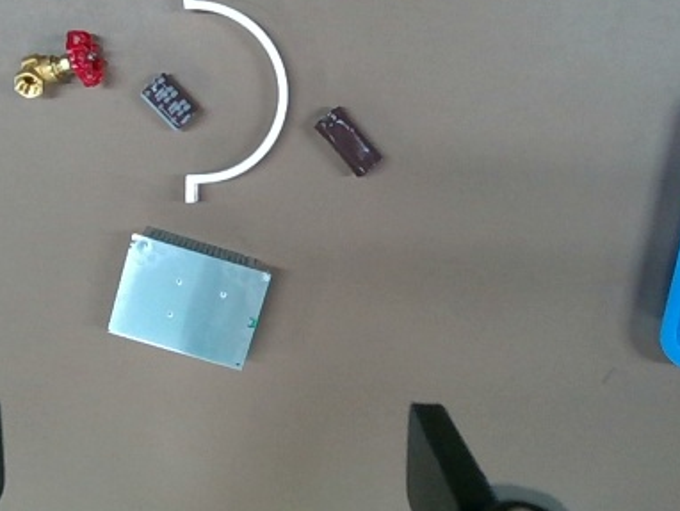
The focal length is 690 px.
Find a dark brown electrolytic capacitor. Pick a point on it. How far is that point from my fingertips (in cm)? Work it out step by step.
Where the fingertips would meet: at (204, 441), depth: about 16.4 cm
Dark brown electrolytic capacitor: at (335, 127), depth: about 62.2 cm
Forward = object depth - fingertip depth = 62.2 - 16.4 = 45.8 cm
Right of the fingertips: about 8.9 cm
Down from the fingertips: about -11.0 cm
Straight-line distance = sqrt(forward^2 + right^2 + down^2) = sqrt(45.8^2 + 8.9^2 + (-11.0)^2) = 47.9 cm
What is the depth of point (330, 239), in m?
0.653
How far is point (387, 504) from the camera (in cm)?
69.7
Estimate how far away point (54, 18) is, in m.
0.629
